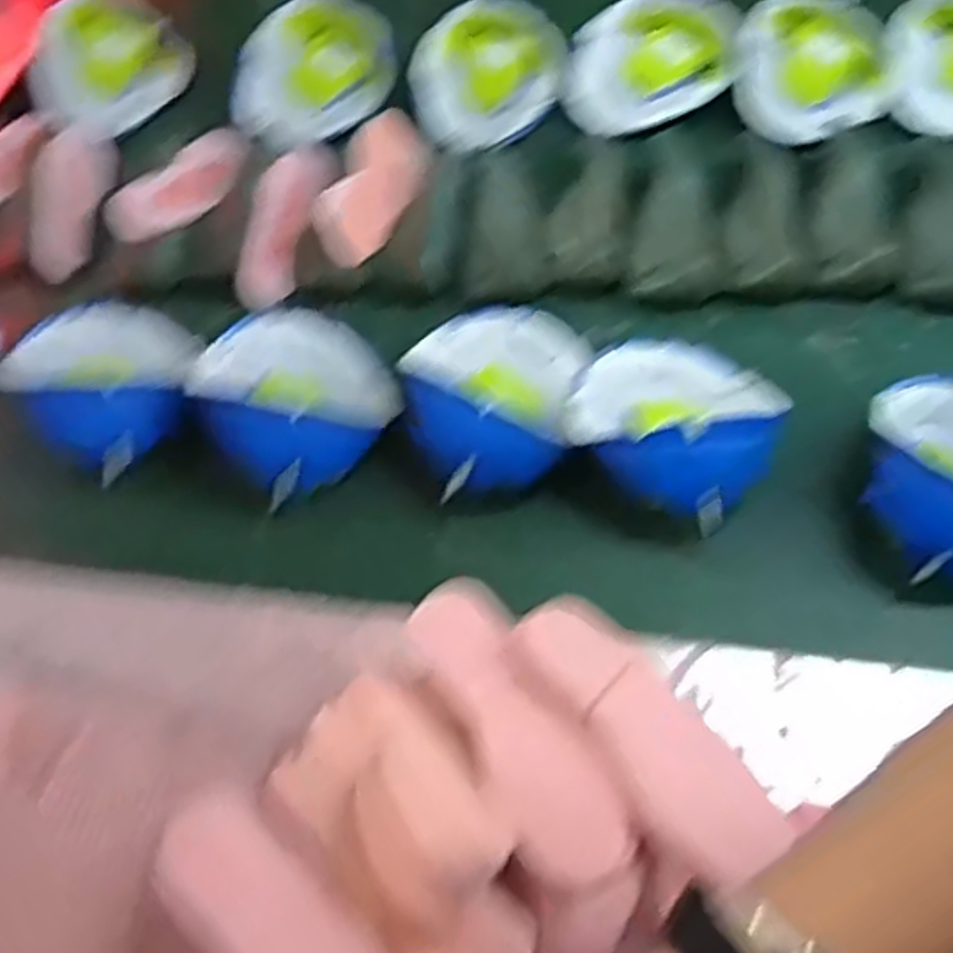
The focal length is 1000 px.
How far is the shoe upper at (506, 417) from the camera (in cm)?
73.5
